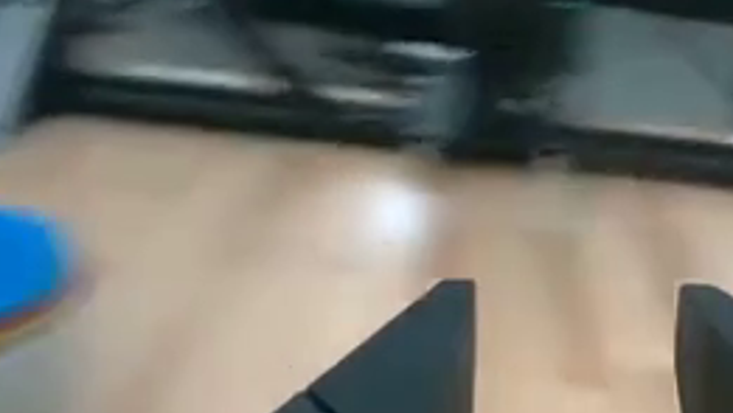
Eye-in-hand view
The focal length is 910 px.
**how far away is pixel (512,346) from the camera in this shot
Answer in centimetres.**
47.9 cm

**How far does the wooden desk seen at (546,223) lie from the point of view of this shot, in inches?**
25.0 in

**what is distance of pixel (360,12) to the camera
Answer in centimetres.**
114.5 cm

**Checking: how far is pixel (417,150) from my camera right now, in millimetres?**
759 mm

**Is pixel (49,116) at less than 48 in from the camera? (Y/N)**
Y

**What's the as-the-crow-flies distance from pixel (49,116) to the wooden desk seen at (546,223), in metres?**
0.409 m

